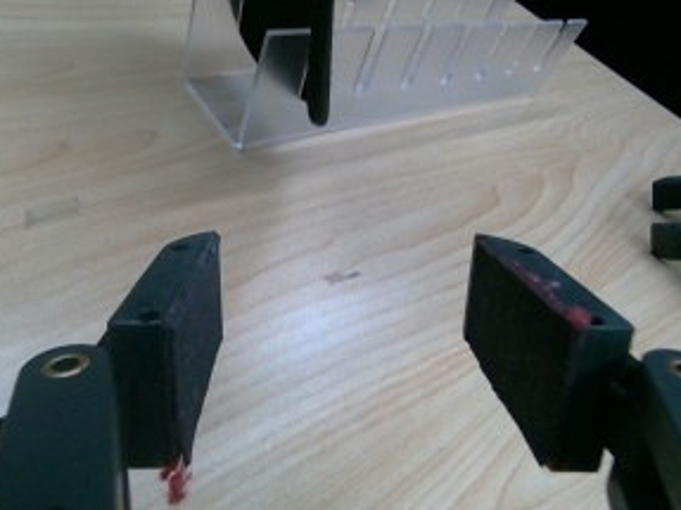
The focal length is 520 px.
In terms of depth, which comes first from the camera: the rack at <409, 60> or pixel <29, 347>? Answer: pixel <29, 347>
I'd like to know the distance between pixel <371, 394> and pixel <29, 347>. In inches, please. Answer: 5 in
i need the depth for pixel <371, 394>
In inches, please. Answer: 8 in
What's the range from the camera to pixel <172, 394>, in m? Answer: 0.07 m
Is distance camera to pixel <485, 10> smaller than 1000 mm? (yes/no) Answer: yes
